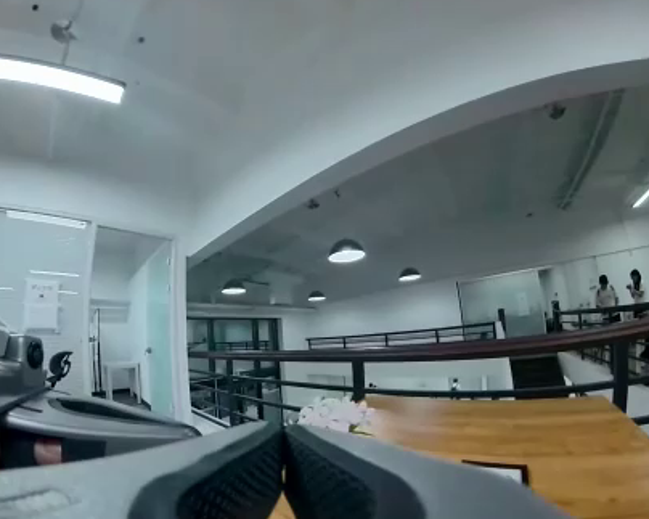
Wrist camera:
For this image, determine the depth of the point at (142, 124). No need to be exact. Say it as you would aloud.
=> Two hundred six centimetres.
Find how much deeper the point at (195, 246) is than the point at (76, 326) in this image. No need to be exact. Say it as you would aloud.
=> One hundred twelve centimetres.
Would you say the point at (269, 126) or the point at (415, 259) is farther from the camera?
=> The point at (415, 259).
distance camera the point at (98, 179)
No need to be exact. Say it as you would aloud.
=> One hundred ninety-nine centimetres.
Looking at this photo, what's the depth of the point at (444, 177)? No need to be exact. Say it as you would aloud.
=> Three hundred eighty-three centimetres.
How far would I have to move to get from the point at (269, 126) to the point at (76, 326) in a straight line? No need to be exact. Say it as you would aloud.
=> Two hundred sixty-five centimetres.
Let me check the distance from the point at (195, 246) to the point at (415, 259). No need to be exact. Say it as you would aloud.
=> Four hundred ninety-four centimetres.
